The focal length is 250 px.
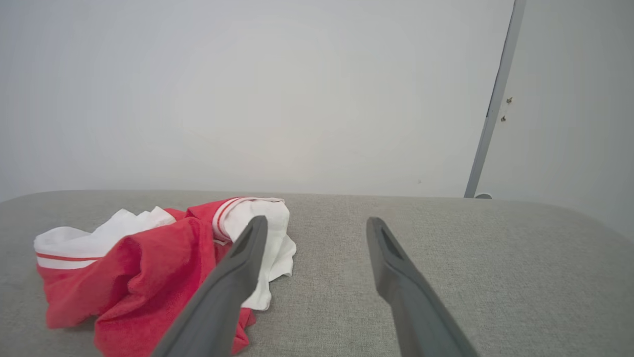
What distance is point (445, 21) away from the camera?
1.472ft

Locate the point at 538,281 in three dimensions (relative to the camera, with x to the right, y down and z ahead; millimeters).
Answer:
(210, 97, 227)

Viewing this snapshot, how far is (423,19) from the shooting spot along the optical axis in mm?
450

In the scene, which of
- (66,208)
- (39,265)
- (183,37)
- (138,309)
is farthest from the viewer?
(183,37)

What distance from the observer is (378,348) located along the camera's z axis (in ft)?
0.568

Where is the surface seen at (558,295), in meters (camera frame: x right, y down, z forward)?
(0.216, 0.104, 0.212)

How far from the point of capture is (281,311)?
0.202 m

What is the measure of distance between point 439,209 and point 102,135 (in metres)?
0.726

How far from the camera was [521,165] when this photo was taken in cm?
57.8

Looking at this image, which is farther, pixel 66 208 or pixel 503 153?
pixel 503 153

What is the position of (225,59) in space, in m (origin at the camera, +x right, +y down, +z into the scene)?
(-0.175, -0.227, 0.499)

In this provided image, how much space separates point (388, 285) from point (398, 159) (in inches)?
19.60

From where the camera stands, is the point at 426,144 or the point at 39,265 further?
the point at 426,144

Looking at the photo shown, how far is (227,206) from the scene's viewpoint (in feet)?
0.721

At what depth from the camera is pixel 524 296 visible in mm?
212

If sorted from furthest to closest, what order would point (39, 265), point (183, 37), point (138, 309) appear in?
1. point (183, 37)
2. point (39, 265)
3. point (138, 309)

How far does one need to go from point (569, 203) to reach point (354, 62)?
622mm

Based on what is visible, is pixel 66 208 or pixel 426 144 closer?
pixel 66 208

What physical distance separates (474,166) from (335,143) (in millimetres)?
304

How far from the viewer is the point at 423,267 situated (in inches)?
9.64

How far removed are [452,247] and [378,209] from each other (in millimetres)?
109

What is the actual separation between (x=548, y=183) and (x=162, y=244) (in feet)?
2.551

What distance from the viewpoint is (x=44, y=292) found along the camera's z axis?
0.222m
